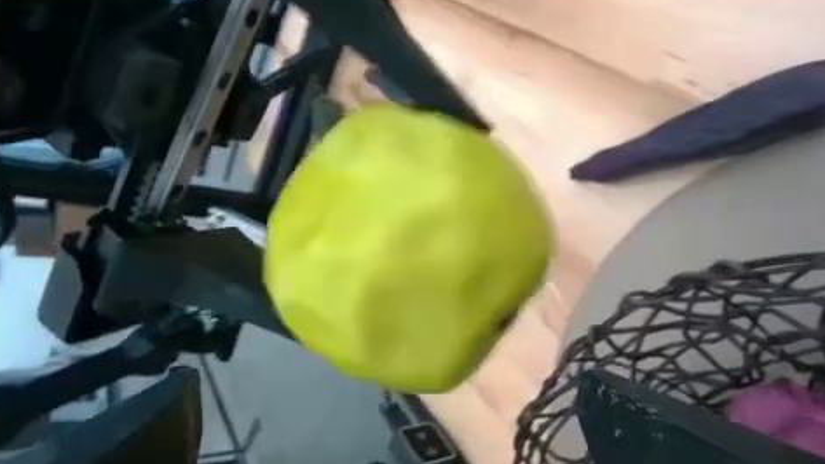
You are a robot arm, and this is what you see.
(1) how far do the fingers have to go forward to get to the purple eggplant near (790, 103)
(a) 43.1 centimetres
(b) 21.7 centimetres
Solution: b
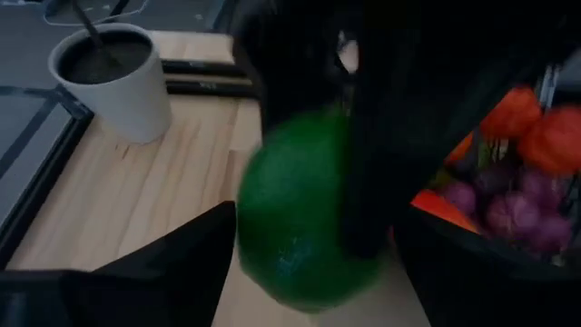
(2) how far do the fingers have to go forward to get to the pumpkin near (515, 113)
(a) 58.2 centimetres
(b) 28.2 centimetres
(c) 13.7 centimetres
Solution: b
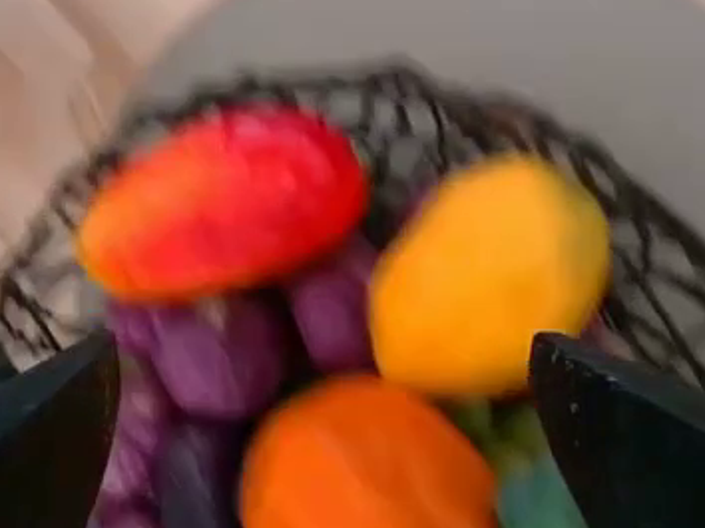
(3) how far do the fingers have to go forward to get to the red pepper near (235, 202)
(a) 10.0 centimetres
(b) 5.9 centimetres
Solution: a
